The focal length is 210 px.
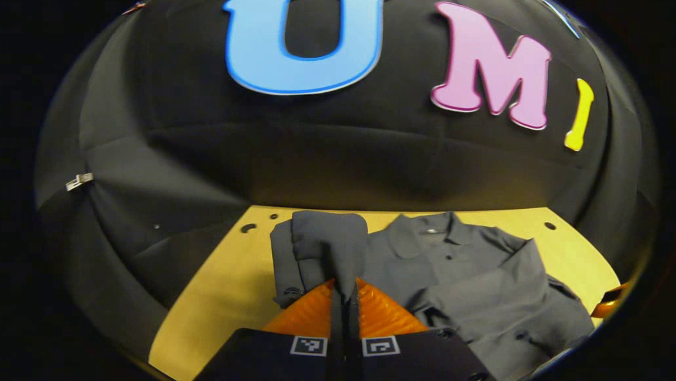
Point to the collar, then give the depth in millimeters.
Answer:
[427,234], 462 millimeters

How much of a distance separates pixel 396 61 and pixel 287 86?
0.678ft

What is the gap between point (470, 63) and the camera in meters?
0.28

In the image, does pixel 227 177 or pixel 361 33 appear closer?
pixel 361 33

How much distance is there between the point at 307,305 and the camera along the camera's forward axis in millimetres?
103

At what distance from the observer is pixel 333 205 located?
538 millimetres

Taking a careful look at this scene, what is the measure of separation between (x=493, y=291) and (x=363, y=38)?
0.57m

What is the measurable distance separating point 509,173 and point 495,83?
28.8cm

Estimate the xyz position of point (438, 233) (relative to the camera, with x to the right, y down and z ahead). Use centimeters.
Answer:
(24.5, 12.0, 46.1)

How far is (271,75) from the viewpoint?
0.32 m

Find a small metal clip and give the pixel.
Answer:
[79, 181]

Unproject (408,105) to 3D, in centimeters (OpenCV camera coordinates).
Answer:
(13.5, -18.8, 35.8)

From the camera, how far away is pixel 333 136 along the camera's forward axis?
409 mm

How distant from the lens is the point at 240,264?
367 millimetres

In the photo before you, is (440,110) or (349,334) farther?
(440,110)

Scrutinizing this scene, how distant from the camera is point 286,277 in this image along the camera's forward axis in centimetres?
15.4

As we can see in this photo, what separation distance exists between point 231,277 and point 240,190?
0.866ft

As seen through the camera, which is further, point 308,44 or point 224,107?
point 224,107

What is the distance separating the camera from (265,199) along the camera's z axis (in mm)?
533
